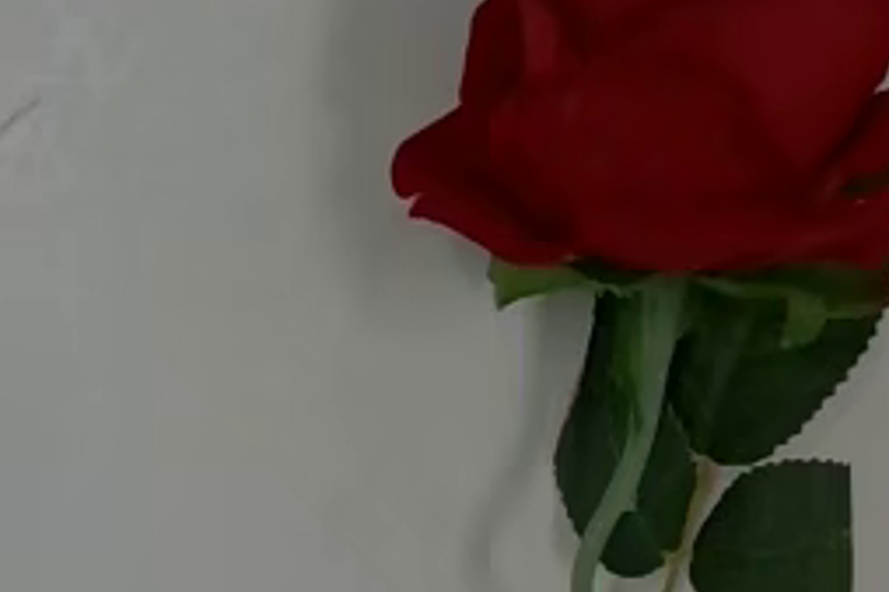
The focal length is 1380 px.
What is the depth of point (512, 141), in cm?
21.6
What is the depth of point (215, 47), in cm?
24.0
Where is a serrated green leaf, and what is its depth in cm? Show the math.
Pixel: (771, 548)
Edge pixels: (698, 542), (848, 542)
Size in pixels = 848 − 698 = 150 px
Actual size ≈ 2.9 cm
Depth = focal length × actual size ÷ size in pixels = 1380 × 2.9 ÷ 150 = 26.7 cm
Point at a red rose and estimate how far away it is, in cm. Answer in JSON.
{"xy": [638, 64], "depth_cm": 20.5}
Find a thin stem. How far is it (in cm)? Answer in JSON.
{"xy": [656, 313], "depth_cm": 24.7}
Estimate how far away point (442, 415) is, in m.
0.268
